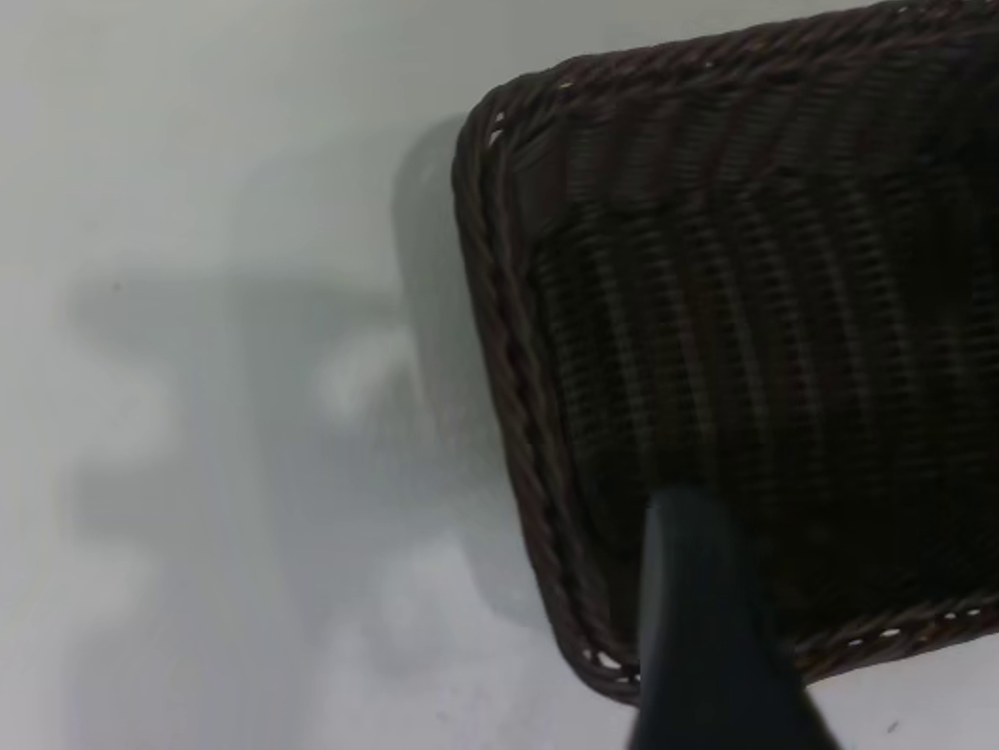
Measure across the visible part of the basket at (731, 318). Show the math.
Physical size ~ 20.5 cm
Edge pixels: (731, 33), (849, 667)
Apparent size = sqrt((849 - 731)**2 + (667 - 33)**2) = 645 px
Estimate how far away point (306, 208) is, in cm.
45.0
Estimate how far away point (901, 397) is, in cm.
44.7
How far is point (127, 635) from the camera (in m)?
0.429
